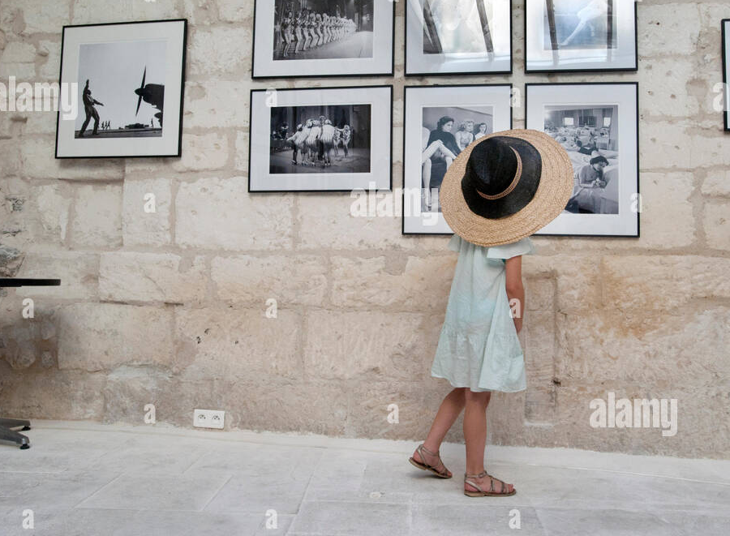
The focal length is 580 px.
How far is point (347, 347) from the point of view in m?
3.35

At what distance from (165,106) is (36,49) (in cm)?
100

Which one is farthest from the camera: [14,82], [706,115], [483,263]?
[14,82]

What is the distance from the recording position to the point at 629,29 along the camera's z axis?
10.1ft

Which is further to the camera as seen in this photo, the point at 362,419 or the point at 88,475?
the point at 362,419

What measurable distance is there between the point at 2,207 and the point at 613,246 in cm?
371

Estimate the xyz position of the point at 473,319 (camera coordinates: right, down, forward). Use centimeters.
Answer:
(46, 22, 247)

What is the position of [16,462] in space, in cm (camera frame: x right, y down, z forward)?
(-168, 94, 296)

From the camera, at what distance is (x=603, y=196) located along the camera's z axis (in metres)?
3.09

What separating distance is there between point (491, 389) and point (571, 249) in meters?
1.11

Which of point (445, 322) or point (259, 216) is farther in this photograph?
point (259, 216)

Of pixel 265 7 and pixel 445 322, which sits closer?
pixel 445 322

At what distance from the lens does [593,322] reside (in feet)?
10.2

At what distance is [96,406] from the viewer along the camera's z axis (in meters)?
3.62

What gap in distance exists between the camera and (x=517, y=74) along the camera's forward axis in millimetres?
3205

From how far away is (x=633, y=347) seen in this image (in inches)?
121

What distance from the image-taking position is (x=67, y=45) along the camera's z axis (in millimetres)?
3704

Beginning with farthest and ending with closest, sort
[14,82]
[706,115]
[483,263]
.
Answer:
[14,82], [706,115], [483,263]

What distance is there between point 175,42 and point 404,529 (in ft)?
9.88

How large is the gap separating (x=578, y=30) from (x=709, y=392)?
2.07 m

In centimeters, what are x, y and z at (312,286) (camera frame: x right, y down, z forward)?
(-30, 10, 339)

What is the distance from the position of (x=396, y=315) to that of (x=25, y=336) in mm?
2265

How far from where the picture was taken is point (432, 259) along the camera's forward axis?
10.7 ft
